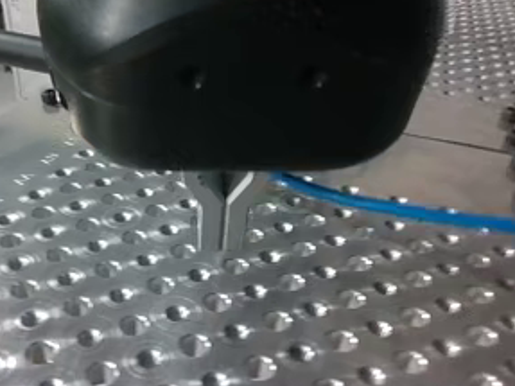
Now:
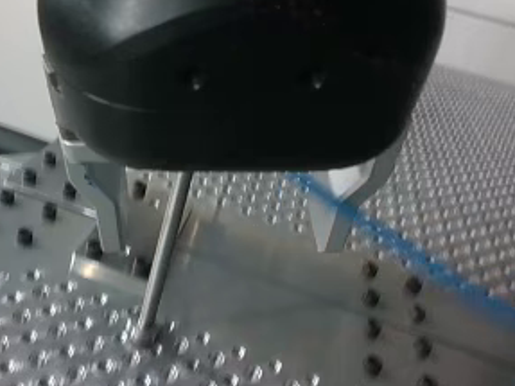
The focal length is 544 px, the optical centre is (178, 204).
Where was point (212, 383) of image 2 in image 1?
[319, 217]
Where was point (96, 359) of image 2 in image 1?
[177, 200]
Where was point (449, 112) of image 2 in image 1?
out of view
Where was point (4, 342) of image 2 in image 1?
[75, 188]
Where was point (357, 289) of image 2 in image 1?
[498, 133]
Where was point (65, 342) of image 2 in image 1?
[142, 186]
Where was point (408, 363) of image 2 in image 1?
out of view
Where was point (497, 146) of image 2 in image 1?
out of view
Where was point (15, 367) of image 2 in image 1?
[87, 207]
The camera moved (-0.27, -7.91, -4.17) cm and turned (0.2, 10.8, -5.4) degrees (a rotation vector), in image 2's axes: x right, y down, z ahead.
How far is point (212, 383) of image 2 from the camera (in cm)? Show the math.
Same point in image 1: (319, 217)
Lens distortion: small
With the camera's turn undone = (319, 217) rotated by (-0.2, -10.8, 5.4) degrees = (212, 227)
Disparity in y = 227 − 383 = -156 px
Pixels from centre = 227 − 204 = 23 px
Depth = (focal length × move down − pixels from centre × move ahead) / disparity = (544 × (-7.91) − 23 × (-4.17)) / (-156) = (-4303.04 − (-95.91)) / (-156) = -4207.13 / (-156) = 27.0 cm
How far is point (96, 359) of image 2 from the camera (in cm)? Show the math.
Same point in image 1: (177, 200)
Lens distortion: small
With the camera's turn undone = (177, 200) rotated by (-0.2, -10.8, 5.4) degrees = (74, 197)
Disparity in y = 197 − 359 = -162 px
Pixels from centre = 197 − 204 = -7 px
Depth = (focal length × move down − pixels from centre × move ahead) / disparity = (544 × (-7.91) − (-7) × (-4.17)) / (-162) = (-4303.04 − 29.19) / (-162) = -4332.23 / (-162) = 26.7 cm
